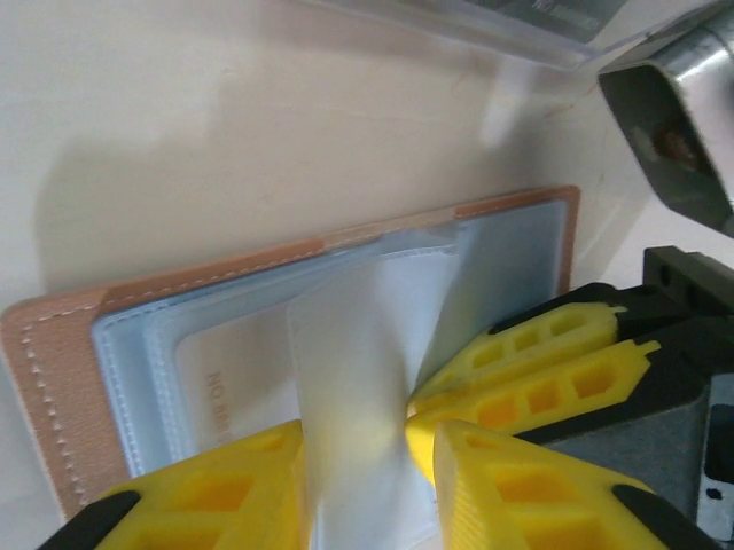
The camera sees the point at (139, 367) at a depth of 0.087 metres.
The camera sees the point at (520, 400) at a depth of 0.107 metres.
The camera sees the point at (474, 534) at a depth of 0.061 metres.
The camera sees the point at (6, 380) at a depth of 0.076 metres.
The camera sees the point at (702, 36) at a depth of 0.081 metres.
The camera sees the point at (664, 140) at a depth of 0.106 metres.
